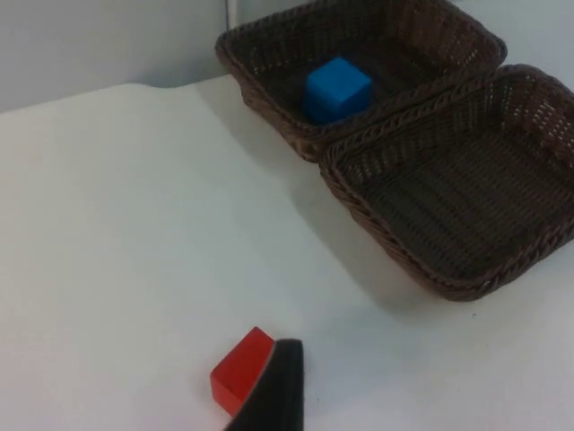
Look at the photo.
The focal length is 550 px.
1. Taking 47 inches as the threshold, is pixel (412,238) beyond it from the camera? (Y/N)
N.
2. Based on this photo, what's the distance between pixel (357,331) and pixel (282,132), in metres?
0.213 metres.
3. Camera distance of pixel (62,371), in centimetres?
43.7 centimetres.
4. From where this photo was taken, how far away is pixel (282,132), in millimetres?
554 millimetres.
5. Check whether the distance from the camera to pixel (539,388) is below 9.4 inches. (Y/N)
N.
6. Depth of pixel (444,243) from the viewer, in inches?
20.2 inches.
